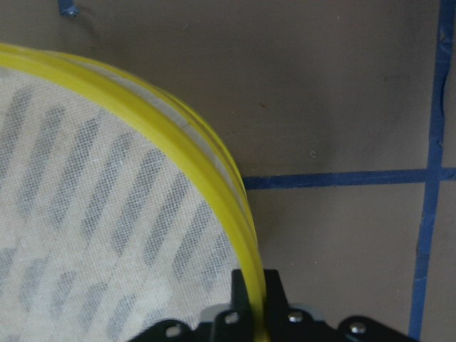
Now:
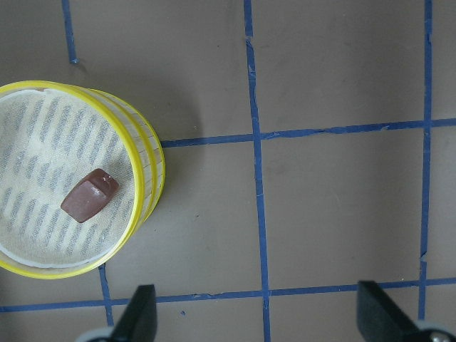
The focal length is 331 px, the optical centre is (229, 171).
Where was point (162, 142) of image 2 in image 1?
[246, 179]
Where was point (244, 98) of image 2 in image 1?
[420, 98]
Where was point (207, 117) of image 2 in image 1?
[339, 135]
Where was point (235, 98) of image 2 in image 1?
[402, 98]
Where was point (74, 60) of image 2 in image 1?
[69, 10]
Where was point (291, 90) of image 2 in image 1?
out of view
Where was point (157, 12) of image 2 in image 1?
out of view
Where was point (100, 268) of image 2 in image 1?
out of view
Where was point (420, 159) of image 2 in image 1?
out of view
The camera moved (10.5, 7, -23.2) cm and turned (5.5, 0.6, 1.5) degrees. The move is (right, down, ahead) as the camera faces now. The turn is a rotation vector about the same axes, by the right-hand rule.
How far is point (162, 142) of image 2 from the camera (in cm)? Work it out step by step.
Same point in image 1: (246, 179)
Lens distortion: small
With the camera's turn undone = (246, 179) rotated by (-5.5, -0.6, -1.5) degrees = (243, 211)
Shift in x = 243 - 162 = 81 px
Pixels from centre = 243 - 229 = 14 px
Depth = (focal length * move right - pixels from centre * move ahead) / shift = (331 * 10.5 - 14 * (-23.2)) / 81 = (3475.5 - (-324.8)) / 81 = 3800.3 / 81 = 46.9 cm
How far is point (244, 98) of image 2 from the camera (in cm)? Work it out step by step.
Same point in image 1: (420, 98)
Lens distortion: small
With the camera's turn undone = (420, 98) rotated by (-5.5, -0.6, -1.5) degrees = (411, 126)
Shift in x = 411 - 244 = 167 px
Pixels from centre = 411 - 229 = 182 px
Depth = (focal length * move right - pixels from centre * move ahead) / shift = (331 * 10.5 - 182 * (-23.2)) / 167 = (3475.5 - (-4222.4)) / 167 = 7697.9 / 167 = 46.1 cm
